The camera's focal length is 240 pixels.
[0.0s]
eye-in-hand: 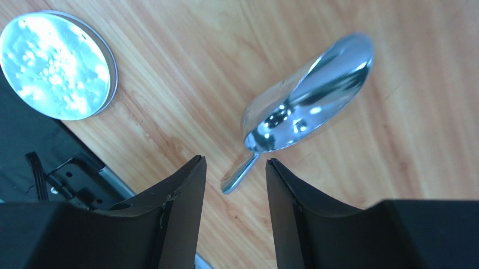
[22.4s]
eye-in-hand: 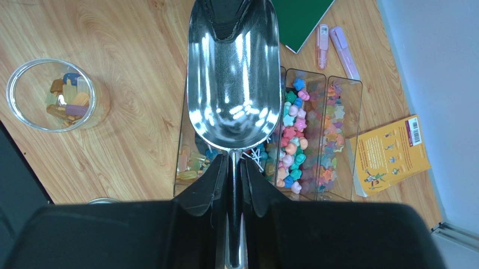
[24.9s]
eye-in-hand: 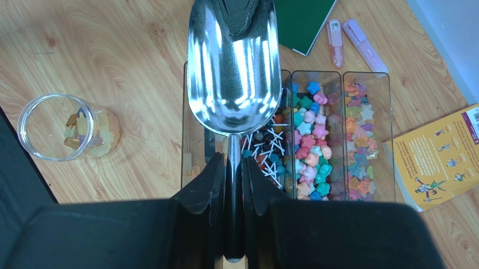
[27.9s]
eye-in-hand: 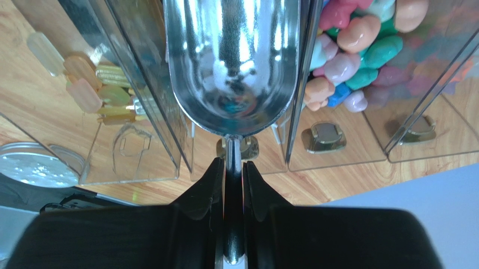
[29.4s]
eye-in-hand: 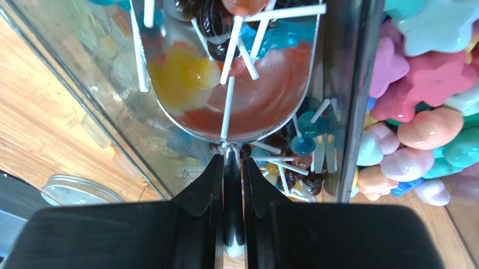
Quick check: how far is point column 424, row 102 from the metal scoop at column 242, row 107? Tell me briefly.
0.077 m
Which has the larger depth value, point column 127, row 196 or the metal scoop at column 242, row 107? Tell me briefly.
Point column 127, row 196 is further away.
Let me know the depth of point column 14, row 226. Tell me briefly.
Somewhere near 0.383 m.
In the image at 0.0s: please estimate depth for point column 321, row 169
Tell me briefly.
That's 0.253 m.
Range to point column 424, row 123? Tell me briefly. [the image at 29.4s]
Looks like 0.104 m.
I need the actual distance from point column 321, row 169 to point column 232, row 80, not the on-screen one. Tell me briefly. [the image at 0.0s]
Around 0.133 m, point to point.
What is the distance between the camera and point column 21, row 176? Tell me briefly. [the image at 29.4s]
Point column 21, row 176 sits about 0.265 m away.
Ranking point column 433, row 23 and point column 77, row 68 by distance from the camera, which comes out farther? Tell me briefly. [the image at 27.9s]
Looks like point column 77, row 68.
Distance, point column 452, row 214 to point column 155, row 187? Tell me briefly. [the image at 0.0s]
Roughly 0.087 m in a straight line.
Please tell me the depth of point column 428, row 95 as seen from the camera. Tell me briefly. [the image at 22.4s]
0.533 m, roughly.
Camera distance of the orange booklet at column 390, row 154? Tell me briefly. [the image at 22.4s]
Close to 0.529 m.
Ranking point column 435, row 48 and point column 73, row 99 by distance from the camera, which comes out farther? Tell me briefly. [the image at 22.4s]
Point column 435, row 48 is deeper.
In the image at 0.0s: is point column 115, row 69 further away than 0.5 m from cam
no
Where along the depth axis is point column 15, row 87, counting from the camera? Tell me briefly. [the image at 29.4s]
Depth: 0.164 m.
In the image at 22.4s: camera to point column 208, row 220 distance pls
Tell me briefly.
Point column 208, row 220 sits about 0.063 m away.
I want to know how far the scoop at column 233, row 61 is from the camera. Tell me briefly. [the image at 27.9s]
The scoop at column 233, row 61 sits about 0.116 m away.
